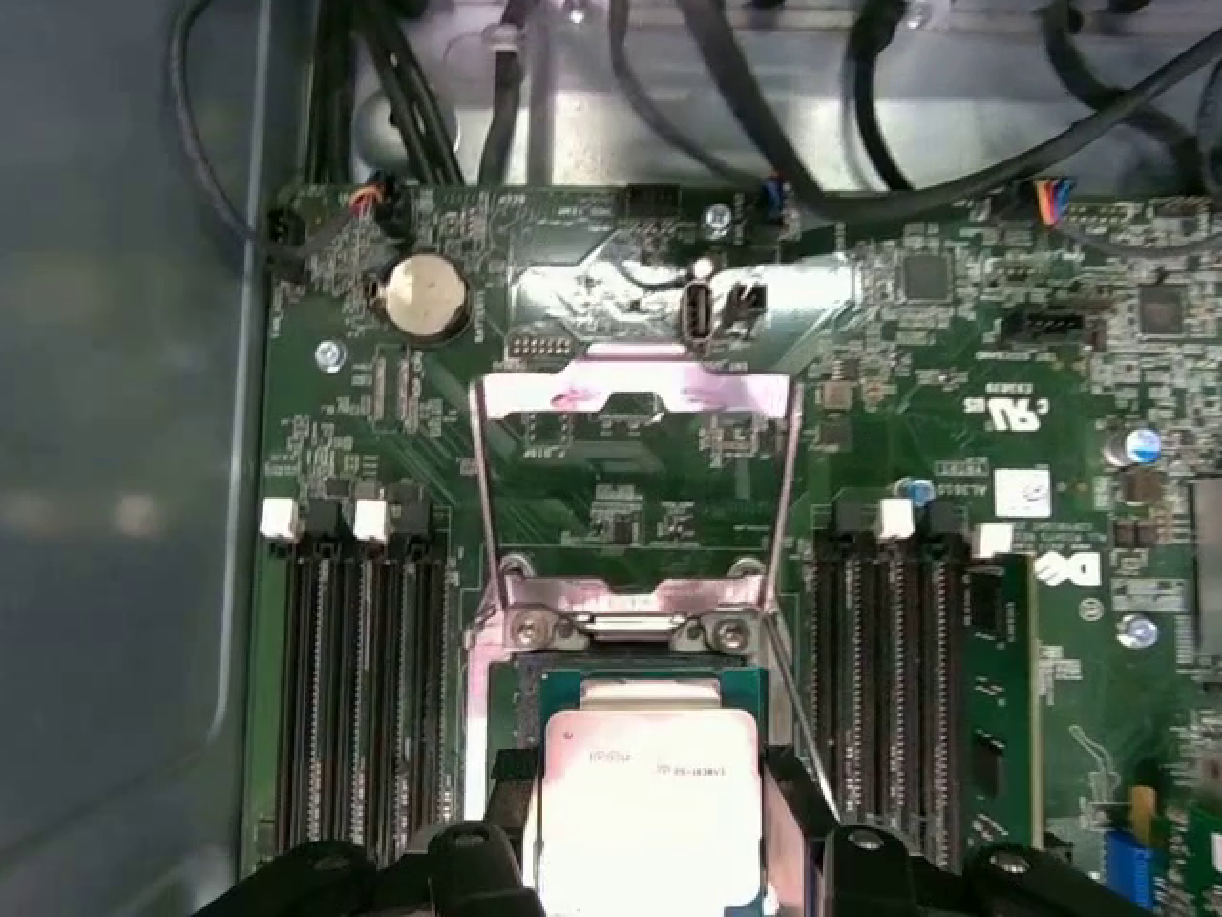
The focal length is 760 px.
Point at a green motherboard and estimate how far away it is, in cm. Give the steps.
Pixel: (974, 419)
Endpoints: (263, 527), (1193, 531)
Size in the image = sqrt((1193 - 263)^2 + (531 - 527)^2) = 930 px
Actual size: about 21.7 cm
Distance from the camera = focal length * actual size / size in the image = 760 * 21.7 / 930 = 17.7 cm
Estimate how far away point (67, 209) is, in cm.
12.2
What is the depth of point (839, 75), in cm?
20.4
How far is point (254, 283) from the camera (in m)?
0.183
